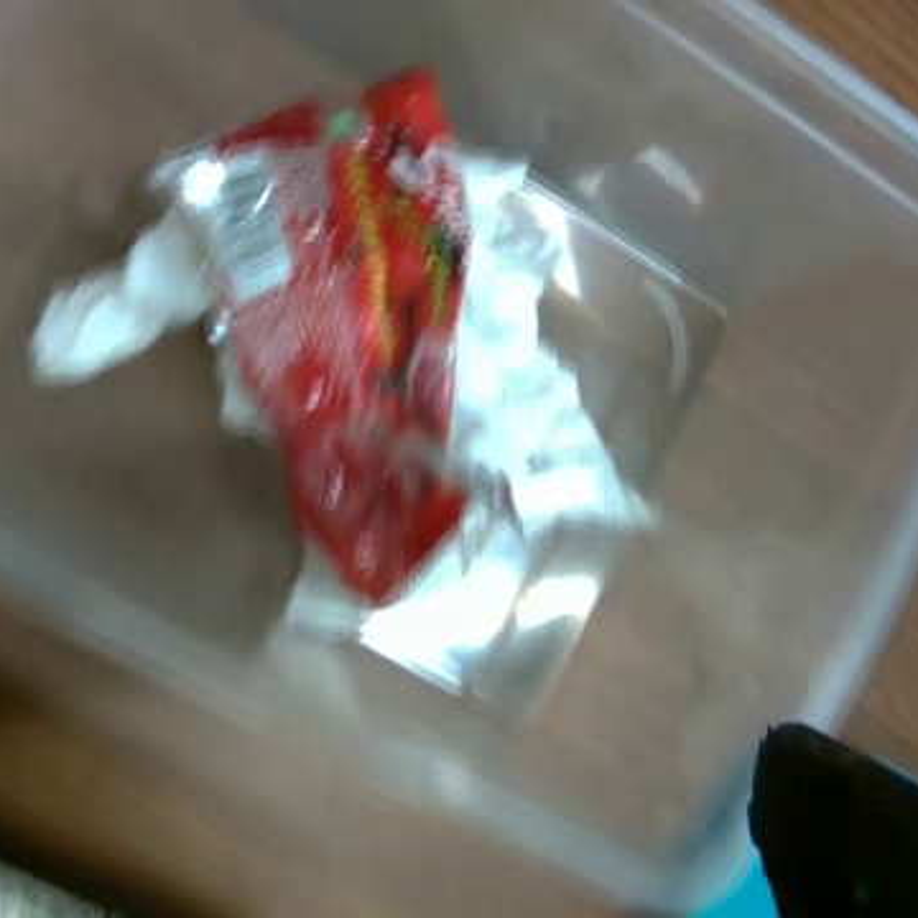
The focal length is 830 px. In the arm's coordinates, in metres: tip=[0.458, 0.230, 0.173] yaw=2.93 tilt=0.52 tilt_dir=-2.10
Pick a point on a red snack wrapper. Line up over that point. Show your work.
Red snack wrapper: pixel (322, 202)
Where the gripper would land: (263, 585)
Gap right in the picture ≈ 0.010 m
Gap up in the picture ≈ 0.102 m
Picture right, in the arm's axes = (cos(yaw), sin(yaw)) = (cos(2.93), sin(2.93)) = (-0.978, 0.210)
Picture up, in the arm's axes = (-sin(yaw), cos(yaw)) = (-0.210, -0.978)
Move = gap right * picture right + gap up * picture up = 0.010 * (-0.978, 0.210) + 0.102 * (-0.210, -0.978) = (-0.031, -0.098) m
New position = tip + move = (0.458, 0.230) + (-0.031, -0.098) = (0.427, 0.132) m
Distance to move = sqrt((-0.031)^2 + (-0.098)^2) = 0.103 m
Lined up already (within 0.02 m)? 0.103 >= 0.02, so no
